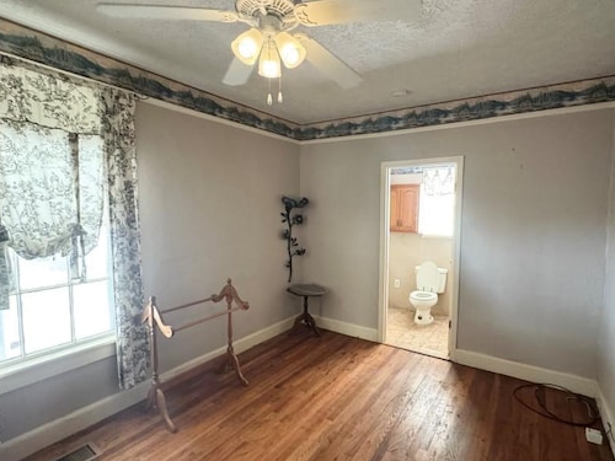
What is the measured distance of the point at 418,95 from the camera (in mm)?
2797

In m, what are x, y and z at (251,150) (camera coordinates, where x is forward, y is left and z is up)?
(3.42, 0.56, 0.83)

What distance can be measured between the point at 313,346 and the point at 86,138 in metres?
2.72

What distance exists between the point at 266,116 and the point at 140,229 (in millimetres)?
1761

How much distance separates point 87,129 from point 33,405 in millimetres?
1746

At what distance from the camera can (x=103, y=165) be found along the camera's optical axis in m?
2.32

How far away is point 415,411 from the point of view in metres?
2.33

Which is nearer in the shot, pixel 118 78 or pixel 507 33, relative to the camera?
pixel 507 33

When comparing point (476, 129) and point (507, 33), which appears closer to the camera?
point (507, 33)

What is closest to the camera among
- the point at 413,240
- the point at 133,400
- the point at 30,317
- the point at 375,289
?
the point at 30,317

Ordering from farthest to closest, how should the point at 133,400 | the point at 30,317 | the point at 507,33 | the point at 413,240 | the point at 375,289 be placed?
the point at 413,240 > the point at 375,289 > the point at 133,400 > the point at 30,317 > the point at 507,33

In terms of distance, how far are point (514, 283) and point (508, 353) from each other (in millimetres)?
657

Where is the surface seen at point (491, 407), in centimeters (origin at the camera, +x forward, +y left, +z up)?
(231, -143, -137)

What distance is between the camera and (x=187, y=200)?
2875 millimetres

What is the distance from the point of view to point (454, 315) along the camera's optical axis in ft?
9.82

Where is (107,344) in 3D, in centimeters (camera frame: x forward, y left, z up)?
(242, 140, -82)

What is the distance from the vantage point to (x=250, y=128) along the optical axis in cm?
339

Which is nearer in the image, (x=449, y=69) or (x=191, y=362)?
(x=449, y=69)

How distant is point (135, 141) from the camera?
8.24 feet

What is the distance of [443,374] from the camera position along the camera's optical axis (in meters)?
2.82

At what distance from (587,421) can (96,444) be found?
3.37 meters

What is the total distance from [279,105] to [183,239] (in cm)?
158

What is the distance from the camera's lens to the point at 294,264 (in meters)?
4.07
